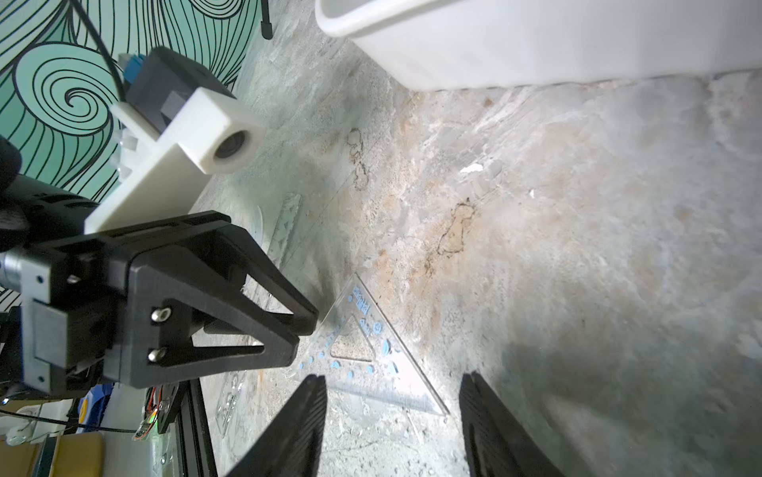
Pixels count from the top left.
Needed: the hand-frame displacement taking the fingertips to the white storage box located at (440, 43). Answer in a sentence.
=> Getting the fingertips onto the white storage box located at (440, 43) requires moving 2.0 cm right, 10.4 cm up and 6.8 cm forward.
